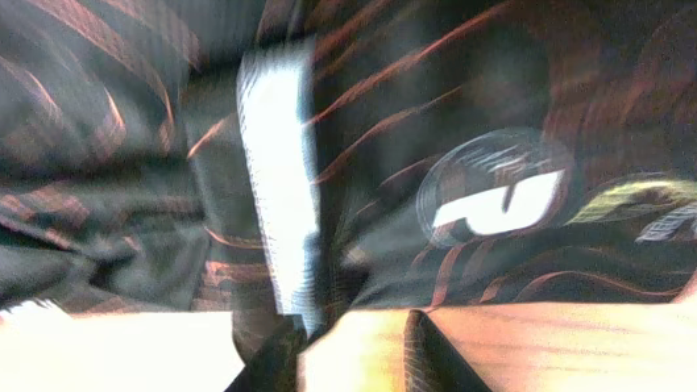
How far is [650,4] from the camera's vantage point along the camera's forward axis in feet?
0.45

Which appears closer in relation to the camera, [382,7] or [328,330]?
[382,7]

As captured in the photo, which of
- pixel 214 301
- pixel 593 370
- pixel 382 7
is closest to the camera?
pixel 382 7

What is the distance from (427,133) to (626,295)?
0.15 m

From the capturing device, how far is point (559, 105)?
6.03 inches

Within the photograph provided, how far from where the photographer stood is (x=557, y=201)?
0.580 ft

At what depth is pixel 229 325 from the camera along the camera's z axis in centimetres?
20.1

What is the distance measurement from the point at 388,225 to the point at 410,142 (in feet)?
0.12

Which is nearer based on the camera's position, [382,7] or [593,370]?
[382,7]

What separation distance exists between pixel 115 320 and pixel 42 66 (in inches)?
4.55

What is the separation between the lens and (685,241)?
196 millimetres

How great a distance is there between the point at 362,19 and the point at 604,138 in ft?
0.34

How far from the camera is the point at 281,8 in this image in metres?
0.13

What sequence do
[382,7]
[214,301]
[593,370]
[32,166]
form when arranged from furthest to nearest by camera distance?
[593,370], [214,301], [32,166], [382,7]

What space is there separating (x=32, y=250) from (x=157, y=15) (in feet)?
0.36

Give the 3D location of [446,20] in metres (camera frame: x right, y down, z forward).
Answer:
(0.031, -0.056, 0.134)

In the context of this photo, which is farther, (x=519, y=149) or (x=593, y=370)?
(x=593, y=370)

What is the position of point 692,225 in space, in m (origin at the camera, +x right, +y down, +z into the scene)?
(0.157, 0.014, 0.191)

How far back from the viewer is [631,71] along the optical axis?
0.486ft

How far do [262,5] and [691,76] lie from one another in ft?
0.50

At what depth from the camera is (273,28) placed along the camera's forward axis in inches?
5.10

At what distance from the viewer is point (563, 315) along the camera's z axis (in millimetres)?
219

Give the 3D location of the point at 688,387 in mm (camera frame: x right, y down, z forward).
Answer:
(214, 121, 266)
